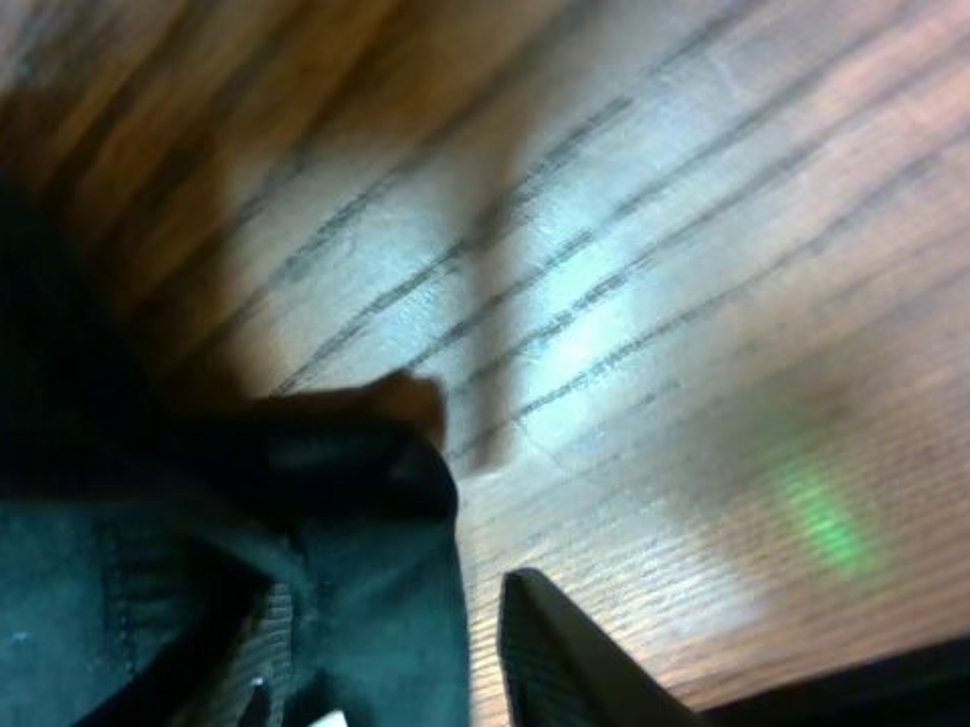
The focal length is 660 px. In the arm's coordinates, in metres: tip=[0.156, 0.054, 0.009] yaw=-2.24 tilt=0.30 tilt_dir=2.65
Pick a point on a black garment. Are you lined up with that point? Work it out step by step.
Black garment: at (49, 556)
Where the gripper would land: (388, 548)
Error right in the image ≈ -0.050 m
Error up in the image ≈ 0.004 m
Image right, in the arm's axes = (cos(yaw), sin(yaw)) = (cos(-2.24), sin(-2.24)) = (-0.620, -0.784)
Image up, in the arm's axes = (-sin(yaw), cos(yaw)) = (0.784, -0.620)
Move = error right · image right + error up · image up = -0.050 · (-0.620, -0.784) + 0.004 · (0.784, -0.620) = (0.034, 0.037) m
Goal = tip + move = (0.156, 0.054) + (0.034, 0.037) = (0.190, 0.091) m
Distance to move = √(0.034² + 0.037²) = 0.050 m
Lined up (within 0.02 m)? 0.050 ≥ 0.02, so no
